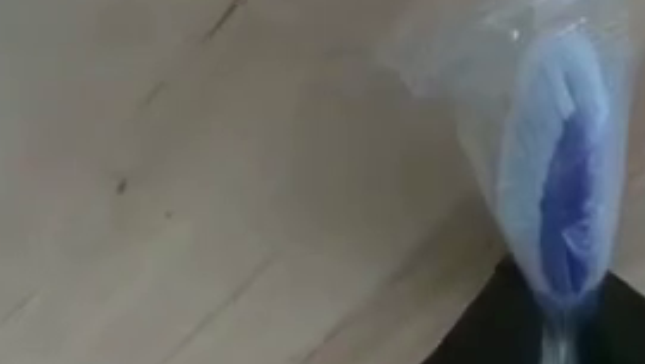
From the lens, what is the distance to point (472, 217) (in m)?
0.109

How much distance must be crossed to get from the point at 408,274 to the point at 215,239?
0.028 metres

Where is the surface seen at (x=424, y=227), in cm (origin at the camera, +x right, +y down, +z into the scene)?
(1.5, 0.6, 11.0)

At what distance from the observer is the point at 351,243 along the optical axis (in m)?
0.112

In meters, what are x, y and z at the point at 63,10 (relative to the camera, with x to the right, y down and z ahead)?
(-0.030, -0.020, 0.098)

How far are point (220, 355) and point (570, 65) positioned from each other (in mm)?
68

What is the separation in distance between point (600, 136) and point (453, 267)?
0.030 meters

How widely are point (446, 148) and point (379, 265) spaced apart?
0.021m

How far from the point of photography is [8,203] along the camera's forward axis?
111mm

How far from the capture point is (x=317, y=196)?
0.357 ft

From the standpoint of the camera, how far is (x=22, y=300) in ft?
0.392

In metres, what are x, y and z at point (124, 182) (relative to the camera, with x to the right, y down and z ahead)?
(-0.025, 0.000, 0.109)

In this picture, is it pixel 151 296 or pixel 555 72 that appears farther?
pixel 151 296

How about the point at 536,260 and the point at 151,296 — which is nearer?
the point at 536,260

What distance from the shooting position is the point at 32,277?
11.7 cm

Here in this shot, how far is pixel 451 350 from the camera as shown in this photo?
7.4cm

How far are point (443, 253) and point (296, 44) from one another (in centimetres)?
3.8

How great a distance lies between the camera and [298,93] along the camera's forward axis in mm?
101

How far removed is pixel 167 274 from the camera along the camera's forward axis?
0.116m

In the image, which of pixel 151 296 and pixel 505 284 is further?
pixel 151 296
